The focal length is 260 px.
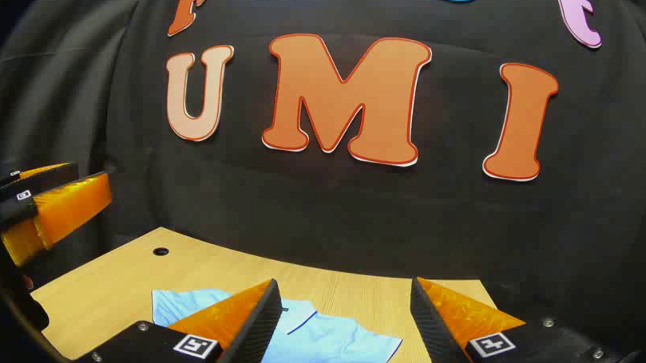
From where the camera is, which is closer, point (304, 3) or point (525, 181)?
point (525, 181)

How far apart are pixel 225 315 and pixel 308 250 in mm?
558

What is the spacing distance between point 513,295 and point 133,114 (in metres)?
1.317

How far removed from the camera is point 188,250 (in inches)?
26.23

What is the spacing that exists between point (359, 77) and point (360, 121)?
0.107 m

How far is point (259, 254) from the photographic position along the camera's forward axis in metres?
0.691

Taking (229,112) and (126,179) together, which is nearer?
(229,112)

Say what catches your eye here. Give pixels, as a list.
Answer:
- wooden worktop (116, 286)

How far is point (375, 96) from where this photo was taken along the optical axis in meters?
0.490

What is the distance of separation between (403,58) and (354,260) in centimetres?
55.0

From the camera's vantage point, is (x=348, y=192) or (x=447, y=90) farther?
(x=348, y=192)

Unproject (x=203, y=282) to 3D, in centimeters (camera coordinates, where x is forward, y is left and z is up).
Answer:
(53.6, 29.7, -27.9)

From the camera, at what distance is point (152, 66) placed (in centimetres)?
63.0

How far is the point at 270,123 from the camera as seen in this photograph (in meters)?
0.572

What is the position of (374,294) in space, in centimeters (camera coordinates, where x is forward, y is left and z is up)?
(55.0, -11.7, -30.9)

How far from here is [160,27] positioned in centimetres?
60.3

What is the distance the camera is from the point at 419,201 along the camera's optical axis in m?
0.529

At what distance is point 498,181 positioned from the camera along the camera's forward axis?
46.1 cm
